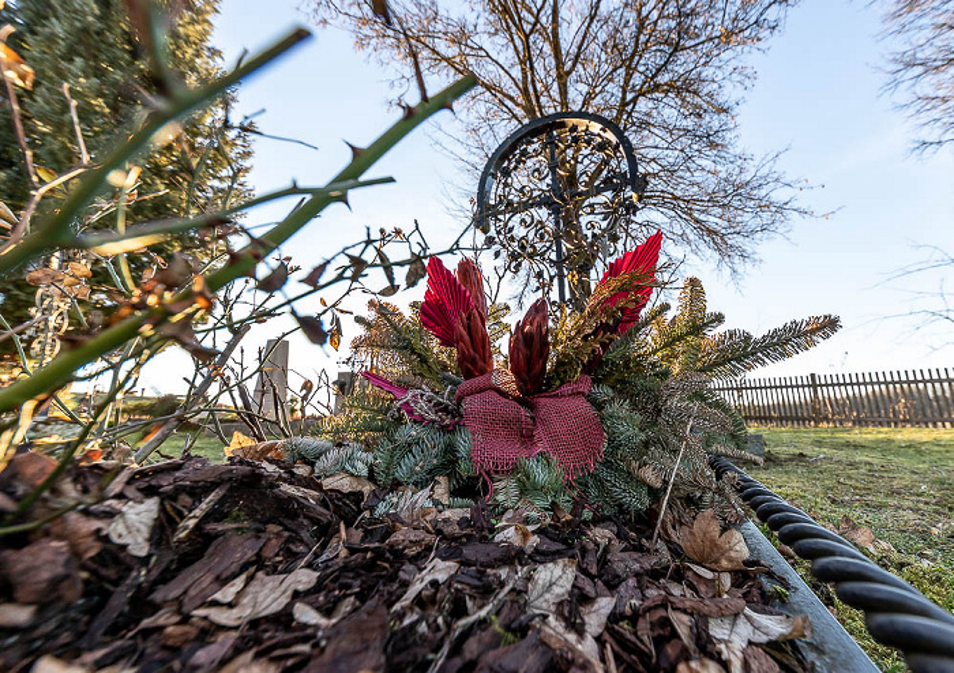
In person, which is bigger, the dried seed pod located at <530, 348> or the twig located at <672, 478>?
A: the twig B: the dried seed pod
A
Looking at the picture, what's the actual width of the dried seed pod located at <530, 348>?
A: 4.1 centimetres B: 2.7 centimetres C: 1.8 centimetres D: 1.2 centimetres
A
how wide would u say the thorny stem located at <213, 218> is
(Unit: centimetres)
0.5 centimetres
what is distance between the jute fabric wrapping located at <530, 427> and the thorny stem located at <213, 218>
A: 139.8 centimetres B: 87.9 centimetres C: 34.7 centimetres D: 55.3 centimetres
C
